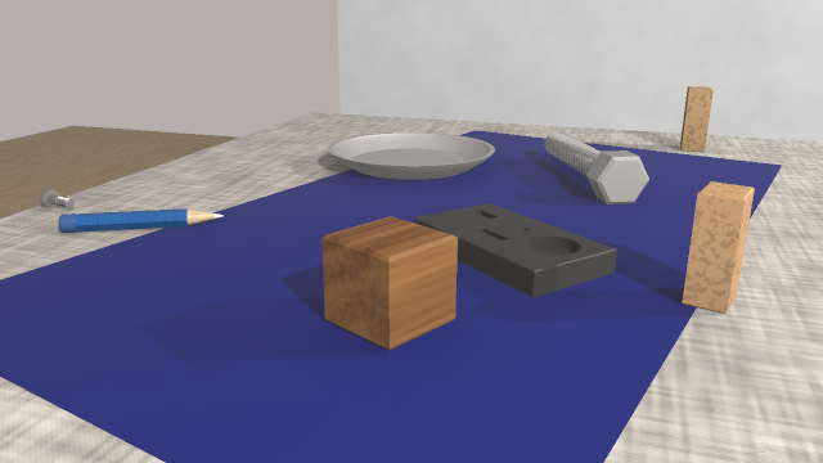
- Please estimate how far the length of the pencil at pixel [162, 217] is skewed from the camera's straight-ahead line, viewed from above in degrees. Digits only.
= 79
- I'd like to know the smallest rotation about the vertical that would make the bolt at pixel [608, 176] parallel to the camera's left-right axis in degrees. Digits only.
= 81
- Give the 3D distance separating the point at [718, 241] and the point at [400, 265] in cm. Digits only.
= 13
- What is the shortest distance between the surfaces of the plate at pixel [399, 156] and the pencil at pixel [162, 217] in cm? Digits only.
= 12
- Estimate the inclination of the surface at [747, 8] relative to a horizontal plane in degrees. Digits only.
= 90
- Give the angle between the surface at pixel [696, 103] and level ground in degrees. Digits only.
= 90
